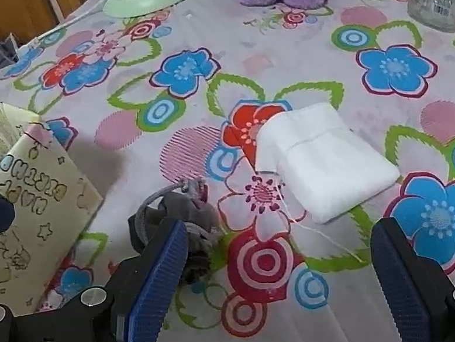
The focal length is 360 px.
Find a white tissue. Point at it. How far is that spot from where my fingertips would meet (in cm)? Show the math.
Where the fingertips would meet: at (280, 232), depth ~ 12.9 cm
White tissue: at (324, 164), depth ~ 24.4 cm
Forward = object depth - fingertip depth = 24.4 - 12.9 = 11.5 cm
Right of the fingertips ~ 3.1 cm
Down from the fingertips ~ -1.5 cm
Total distance = sqrt(forward**2 + right**2 + down**2) = sqrt(11.5**2 + 3.1**2 + (-1.5)**2) = 12.0 cm
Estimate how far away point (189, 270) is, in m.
0.197
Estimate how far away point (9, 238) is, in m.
0.175
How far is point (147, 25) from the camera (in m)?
0.461
